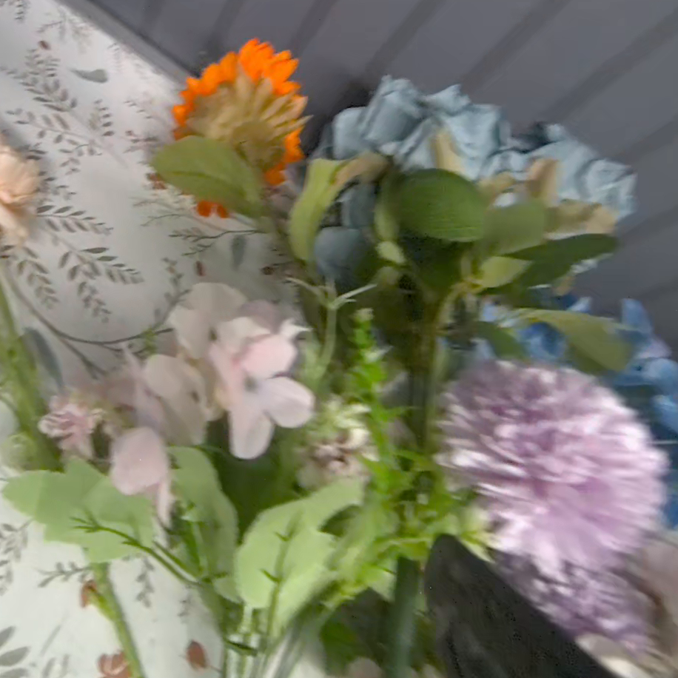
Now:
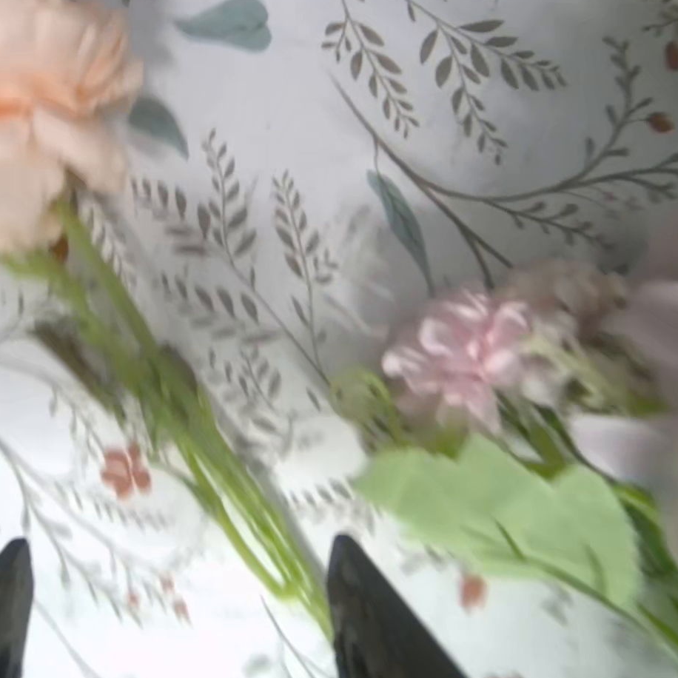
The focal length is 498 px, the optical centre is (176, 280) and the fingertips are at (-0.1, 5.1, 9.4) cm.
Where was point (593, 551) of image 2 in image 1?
[132, 515]
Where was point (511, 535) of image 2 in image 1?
[92, 515]
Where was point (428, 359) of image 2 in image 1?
[60, 419]
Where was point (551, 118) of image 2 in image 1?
[135, 298]
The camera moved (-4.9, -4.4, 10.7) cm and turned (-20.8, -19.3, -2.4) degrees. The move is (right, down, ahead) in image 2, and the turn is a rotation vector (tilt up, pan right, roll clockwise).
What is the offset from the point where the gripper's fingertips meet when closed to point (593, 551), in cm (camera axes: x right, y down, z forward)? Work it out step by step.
In image 1: (132, 515)
Lens distortion: small
With the camera's turn undone = (132, 515) rotated by (20.8, 19.3, 2.4) degrees = (295, 322)
Disparity in x = 295 − 593 = -298 px
Pixels from centre = 295 − 176 = 119 px
Depth = (focal length × move right − pixels from centre × move ahead) ÷ disparity = (498 × (-4.9) − 119 × 10.7) ÷ (-298) = (-2440.2 − 1273.3) ÷ (-298) = -3713.5 ÷ (-298) = 12.5 cm
Right of the camera ≈ 10.5 cm
Down from the camera ≈ 6.4 cm
From the fingertips = (right, down, depth) − fingertips = (10.5, 6.4, 12.5) − (-0.1, 5.1, 9.4) = (10.6, 1.3, 3.1) cm
Between the fingers? no
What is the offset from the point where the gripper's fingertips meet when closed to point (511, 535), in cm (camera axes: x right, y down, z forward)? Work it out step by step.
In image 1: (92, 515)
Lens distortion: small
With the camera's turn undone = (92, 515) rotated by (20.8, 19.3, 2.4) degrees = (258, 317)
Disparity in x = 258 − 511 = -253 px
Pixels from centre = 258 − 176 = 82 px
Depth = (focal length × move right − pixels from centre × move ahead) ÷ disparity = (498 × (-4.9) − 82 × 10.7) ÷ (-253) = (-2440.2 − 877.4) ÷ (-253) = -3317.6 ÷ (-253) = 13.1 cm
Right of the camera ≈ 8.8 cm
Down from the camera ≈ 6.3 cm
From the fingertips = (right, down, depth) − fingertips = (8.8, 6.3, 13.1) − (-0.1, 5.1, 9.4) = (8.9, 1.2, 3.7) cm
Between the fingers? no
